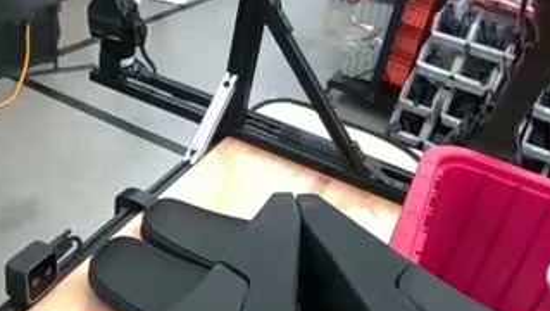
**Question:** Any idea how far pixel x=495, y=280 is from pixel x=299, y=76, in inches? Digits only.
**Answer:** 14.4

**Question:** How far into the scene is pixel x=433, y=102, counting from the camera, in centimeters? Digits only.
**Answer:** 233.8

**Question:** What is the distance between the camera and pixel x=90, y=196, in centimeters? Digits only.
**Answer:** 184.7

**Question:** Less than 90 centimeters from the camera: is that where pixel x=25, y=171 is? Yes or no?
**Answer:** no

